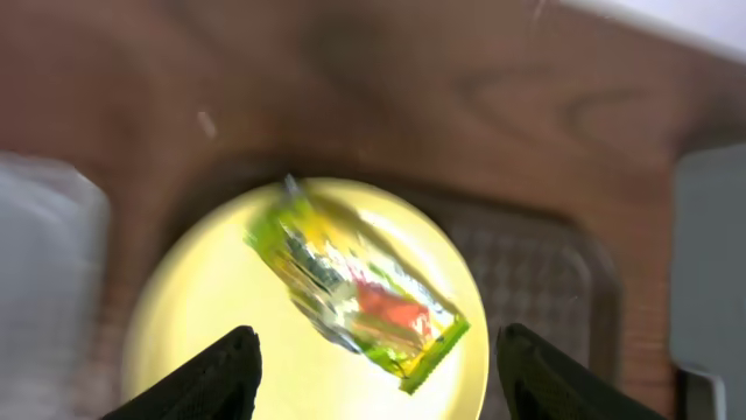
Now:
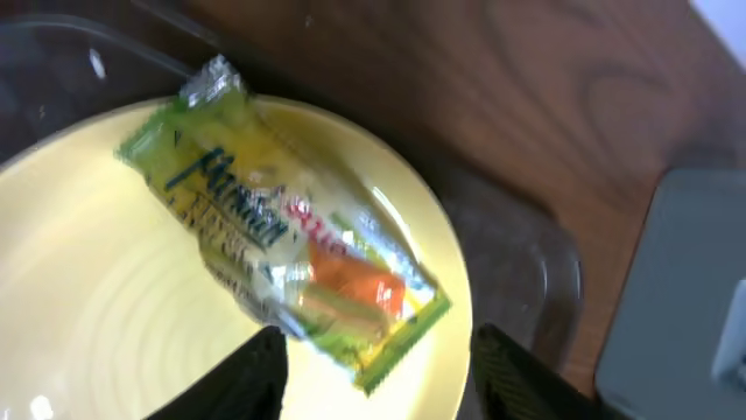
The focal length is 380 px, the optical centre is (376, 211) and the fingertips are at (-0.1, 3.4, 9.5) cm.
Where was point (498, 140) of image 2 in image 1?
[504, 178]
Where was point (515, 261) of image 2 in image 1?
[552, 265]
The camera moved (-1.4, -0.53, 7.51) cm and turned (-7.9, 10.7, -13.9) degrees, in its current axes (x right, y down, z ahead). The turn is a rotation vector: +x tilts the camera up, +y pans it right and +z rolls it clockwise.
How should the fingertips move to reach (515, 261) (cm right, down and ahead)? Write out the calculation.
In image 1: (552, 265)
Lens distortion: small
With the camera's turn undone = (552, 265) rotated by (7.9, -10.7, 13.9) degrees = (460, 240)
Shift in x = 460 - 515 = -55 px
Pixels from centre = 460 - 376 = 84 px
Depth = (focal length × move right - pixels from centre × move ahead) / shift = (380 × (-1.4) - 84 × 7.51) / (-55) = (-532 - 630.84) / (-55) = -1162.84 / (-55) = 21.1 cm
Right of the camera = (x - centre x) × depth / focal length = (515 - 376) × 21.1 / 380 = 7.7 cm
Down from the camera = (y - centre y) × depth / focal length = (261 - 211) × 21.1 / 380 = 2.8 cm
Offset = (right, down, depth) - fingertips = (7.7, 2.8, 21.1) - (-0.1, 3.4, 9.5) = (7.8, -0.6, 11.6) cm
Between the fingers? no
